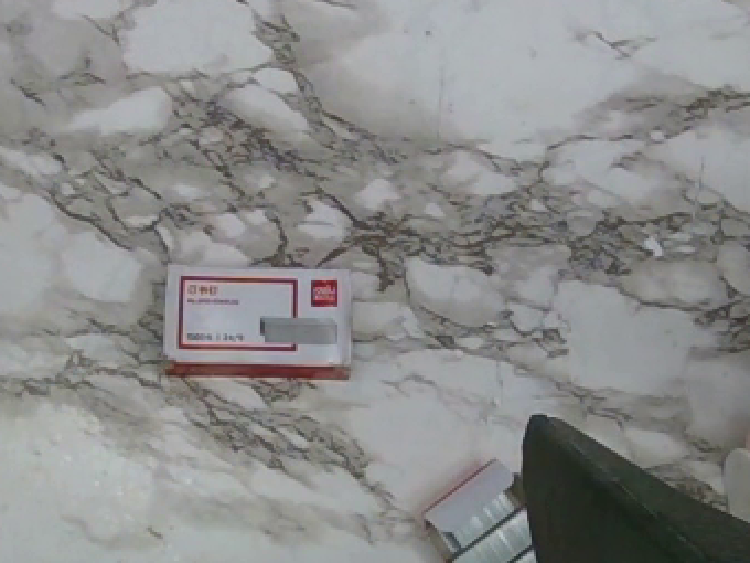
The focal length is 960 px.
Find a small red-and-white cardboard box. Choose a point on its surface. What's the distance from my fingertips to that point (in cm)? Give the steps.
Where the fingertips would meet: pixel (246, 440), depth: about 14.9 cm
Small red-and-white cardboard box: pixel (254, 323), depth: about 34.5 cm
Forward = object depth - fingertip depth = 34.5 - 14.9 = 19.6 cm
Right of the fingertips: about -0.7 cm
Down from the fingertips: about -1.7 cm
Straight-line distance = sqrt(forward^2 + right^2 + down^2) = sqrt(19.6^2 + (-0.7)^2 + (-1.7)^2) = 19.7 cm
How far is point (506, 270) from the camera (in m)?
0.373
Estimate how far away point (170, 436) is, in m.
0.352
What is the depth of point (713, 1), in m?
0.403
